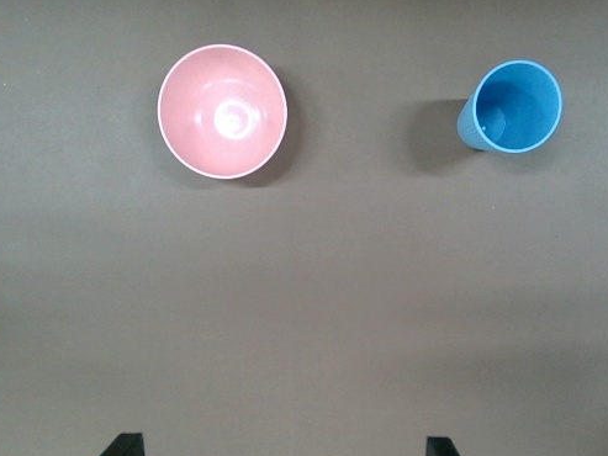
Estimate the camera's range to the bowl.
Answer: approximately 537 millimetres
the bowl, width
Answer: approximately 135 millimetres
